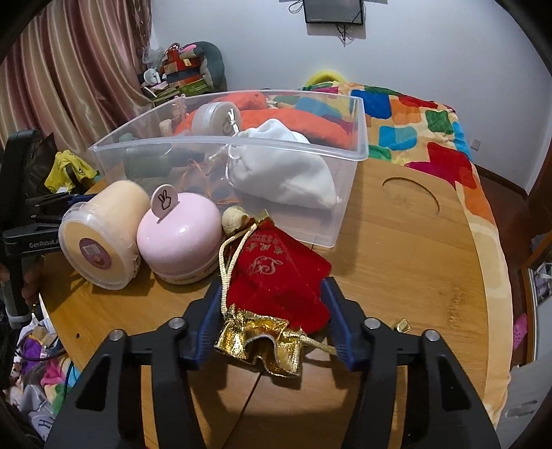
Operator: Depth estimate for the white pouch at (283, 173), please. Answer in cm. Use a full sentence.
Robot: The white pouch at (283, 173) lies at roughly 11 cm from the camera.
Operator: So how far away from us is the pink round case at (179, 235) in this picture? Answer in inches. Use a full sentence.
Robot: From the viewpoint of this photo, the pink round case at (179, 235) is 4 in away.
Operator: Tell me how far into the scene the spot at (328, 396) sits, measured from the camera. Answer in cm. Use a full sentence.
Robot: The spot at (328, 396) appears at a camera distance of 8 cm.
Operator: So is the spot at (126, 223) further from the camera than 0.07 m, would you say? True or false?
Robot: True.
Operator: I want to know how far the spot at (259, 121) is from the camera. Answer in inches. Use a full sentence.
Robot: Seen from the camera, the spot at (259, 121) lies at a depth of 10 in.
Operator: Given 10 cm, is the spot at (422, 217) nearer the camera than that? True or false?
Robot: False.
